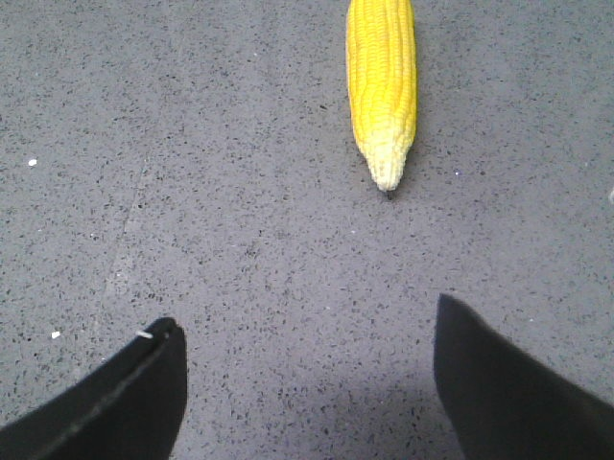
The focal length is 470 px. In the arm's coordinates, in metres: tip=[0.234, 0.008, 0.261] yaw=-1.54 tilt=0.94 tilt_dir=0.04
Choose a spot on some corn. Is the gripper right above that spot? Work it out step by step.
Corn: pixel (380, 45)
Spot straight below the gripper: (324, 443)
Error right in the picture ≈ 0.049 m
Error up in the picture ≈ 0.247 m
Picture right, in the arm's axes = (cos(yaw), sin(yaw)) = (cos(-1.54), sin(-1.54)) = (0.031, -1.000)
Picture up, in the arm's axes = (-sin(yaw), cos(yaw)) = (1.000, 0.031)
Move = error right · picture right + error up · picture up = 0.049 · (0.031, -1.000) + 0.247 · (1.000, 0.031) = (0.249, -0.041) m
New position = tip + move = (0.234, 0.008) + (0.249, -0.041) = (0.483, -0.033) m
Distance to move = √(0.249² + (-0.041)²) = 0.252 m
Lined up (within 0.02 m)? 0.252 ≥ 0.02, so no
